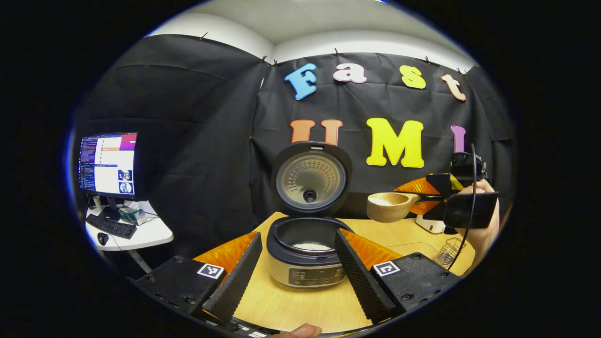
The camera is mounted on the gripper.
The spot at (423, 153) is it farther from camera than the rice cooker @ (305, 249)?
yes
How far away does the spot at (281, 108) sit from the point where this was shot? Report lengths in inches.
36.4 in
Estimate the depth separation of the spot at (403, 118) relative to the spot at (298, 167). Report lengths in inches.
9.8 in
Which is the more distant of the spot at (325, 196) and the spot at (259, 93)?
the spot at (259, 93)
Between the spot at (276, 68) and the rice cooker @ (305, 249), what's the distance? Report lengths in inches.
52.5 in
